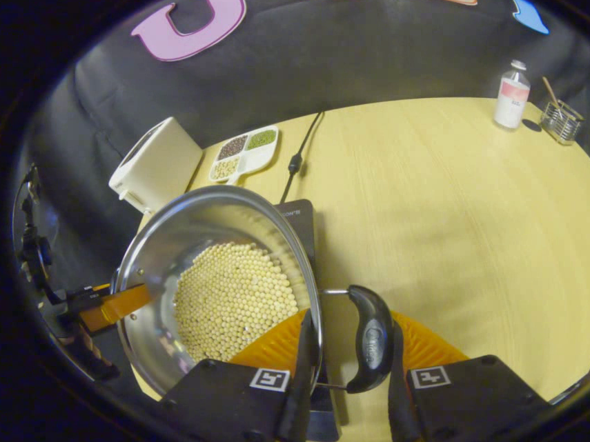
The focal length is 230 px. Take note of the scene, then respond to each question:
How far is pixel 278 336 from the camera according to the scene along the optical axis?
10.8 centimetres

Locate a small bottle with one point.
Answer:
(512, 96)

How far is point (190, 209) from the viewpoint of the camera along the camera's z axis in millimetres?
230

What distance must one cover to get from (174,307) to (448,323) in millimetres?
333

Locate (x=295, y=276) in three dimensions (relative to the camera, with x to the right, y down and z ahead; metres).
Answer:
(-0.001, 0.055, 0.192)

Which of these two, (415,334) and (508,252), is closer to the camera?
(415,334)

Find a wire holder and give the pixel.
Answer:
[561,121]

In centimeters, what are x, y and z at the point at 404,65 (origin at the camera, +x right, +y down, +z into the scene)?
(20.1, -37.7, 31.3)

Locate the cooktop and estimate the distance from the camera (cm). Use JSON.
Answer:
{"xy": [301, 218], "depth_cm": 25.2}

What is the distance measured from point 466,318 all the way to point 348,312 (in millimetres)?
138

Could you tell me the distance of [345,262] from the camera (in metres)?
0.261

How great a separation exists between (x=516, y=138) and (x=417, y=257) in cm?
37.6

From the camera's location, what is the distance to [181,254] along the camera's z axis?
264 millimetres

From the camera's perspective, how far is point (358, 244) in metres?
0.266

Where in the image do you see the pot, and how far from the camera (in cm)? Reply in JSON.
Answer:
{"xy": [178, 238], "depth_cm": 25.3}

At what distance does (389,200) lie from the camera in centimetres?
28.2

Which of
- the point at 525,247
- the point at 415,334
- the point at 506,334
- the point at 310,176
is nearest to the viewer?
the point at 415,334

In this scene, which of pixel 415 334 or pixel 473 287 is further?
pixel 473 287

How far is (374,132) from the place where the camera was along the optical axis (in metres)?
0.371

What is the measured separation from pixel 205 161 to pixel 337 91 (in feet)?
1.202

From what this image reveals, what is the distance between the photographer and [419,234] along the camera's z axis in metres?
0.240
